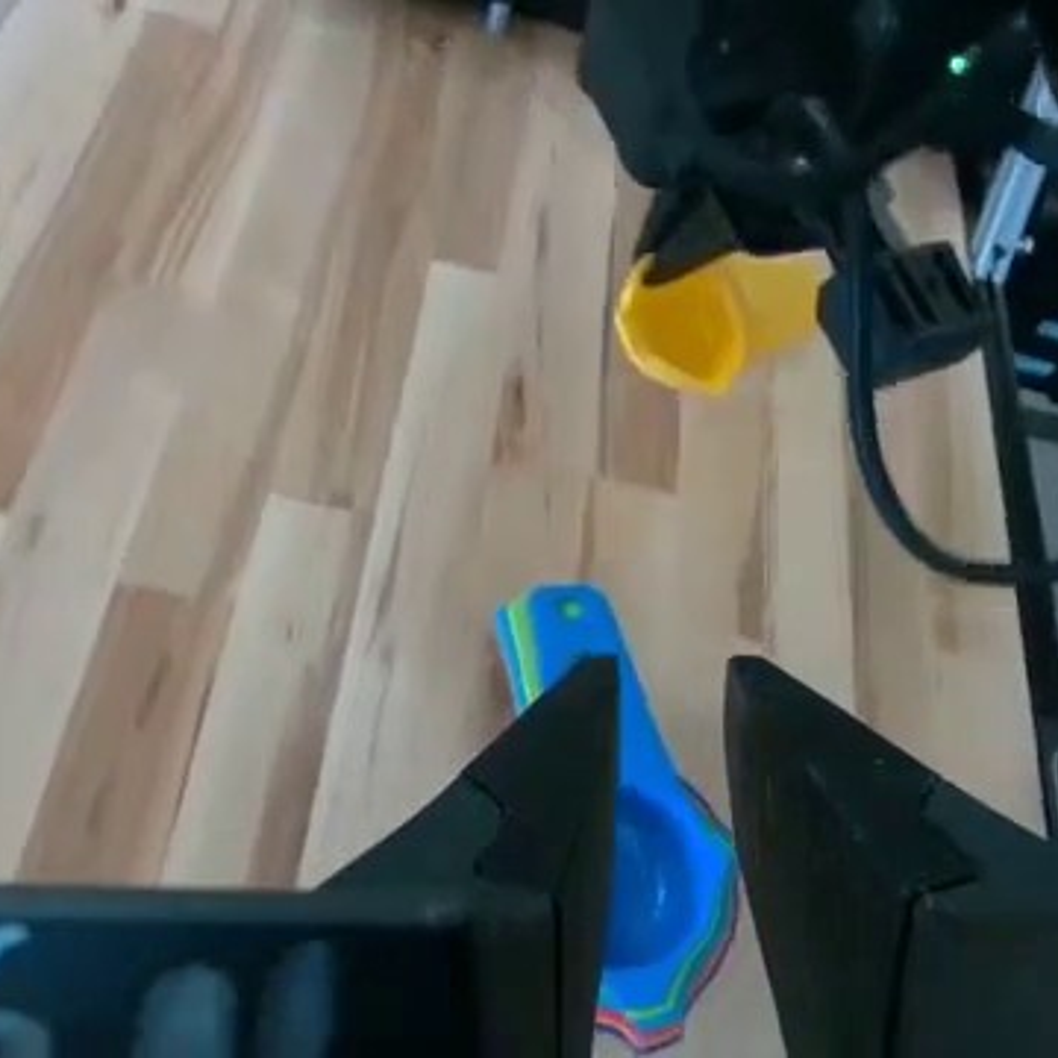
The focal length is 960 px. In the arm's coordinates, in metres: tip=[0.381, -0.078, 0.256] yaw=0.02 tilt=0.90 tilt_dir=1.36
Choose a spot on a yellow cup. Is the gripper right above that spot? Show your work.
Yellow cup: at (712, 321)
Going straight down, the gripper lands at: (422, 958)
Error right in the image ≈ 0.083 m
Error up in the image ≈ 0.224 m
Image right, in the arm's axes = (cos(yaw), sin(yaw)) = (cos(0.02), sin(0.02)) = (1.000, 0.020)
Image up, in the arm's axes = (-sin(yaw), cos(yaw)) = (-0.020, 1.000)
Move = error right × image right + error up × image up = 0.083 × (1.000, 0.020) + 0.224 × (-0.020, 1.000) = (0.079, 0.226) m
Target = tip + move = (0.381, -0.078) + (0.079, 0.226) = (0.460, 0.148) m
Length of the move = √(0.079² + 0.226²) = 0.239 m
Lined up (within 0.02 m)? 0.239 ≥ 0.02, so no
